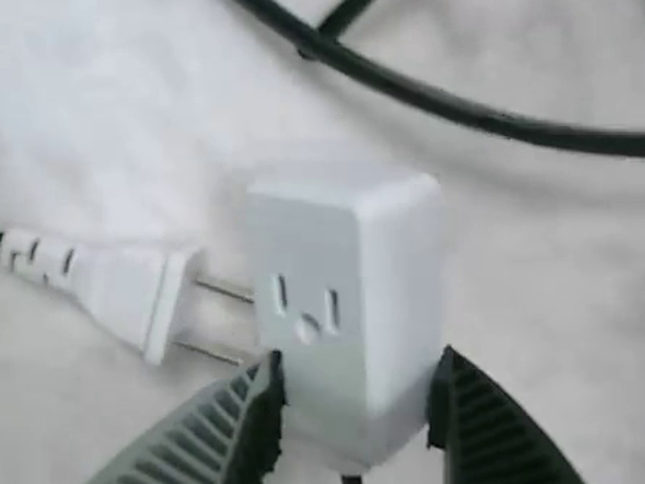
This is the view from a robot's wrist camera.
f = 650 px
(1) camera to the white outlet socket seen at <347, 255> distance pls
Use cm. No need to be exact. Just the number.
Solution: 10
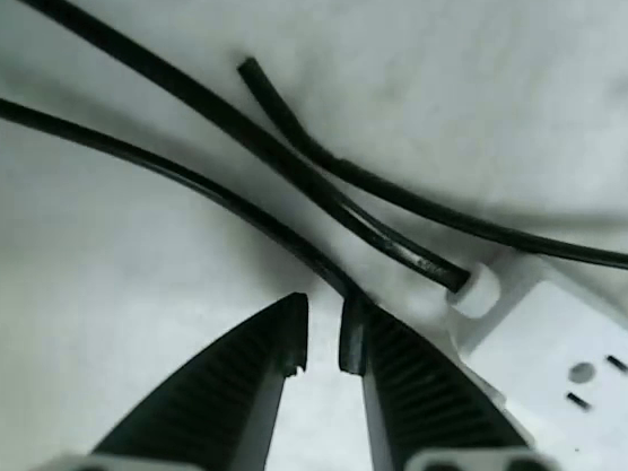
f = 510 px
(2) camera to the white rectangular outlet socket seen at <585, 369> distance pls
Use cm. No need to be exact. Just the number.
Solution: 10
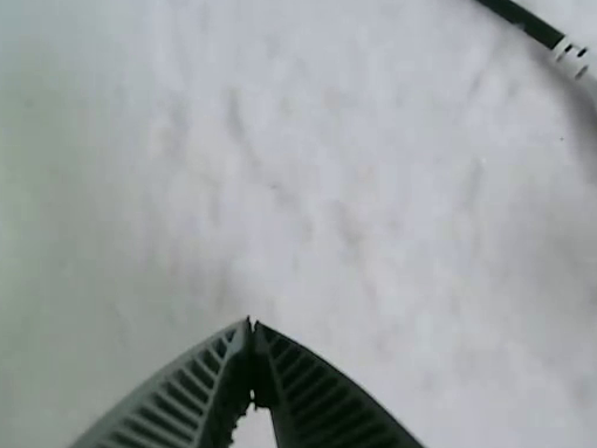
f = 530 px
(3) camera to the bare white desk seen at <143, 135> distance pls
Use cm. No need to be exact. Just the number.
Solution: 18
